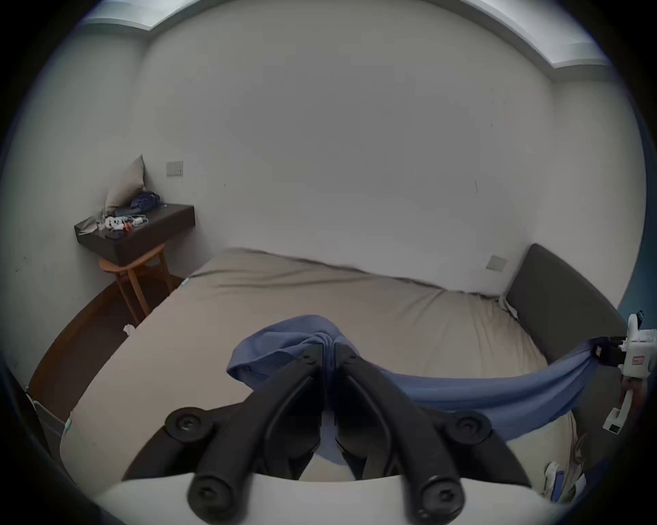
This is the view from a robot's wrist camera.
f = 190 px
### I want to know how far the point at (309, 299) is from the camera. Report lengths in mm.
810

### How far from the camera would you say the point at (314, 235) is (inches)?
40.5

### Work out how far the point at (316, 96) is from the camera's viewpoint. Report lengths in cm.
69.4

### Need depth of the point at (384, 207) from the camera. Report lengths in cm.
91.6

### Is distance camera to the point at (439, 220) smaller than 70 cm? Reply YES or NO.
NO

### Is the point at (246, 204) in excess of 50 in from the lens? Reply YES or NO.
NO

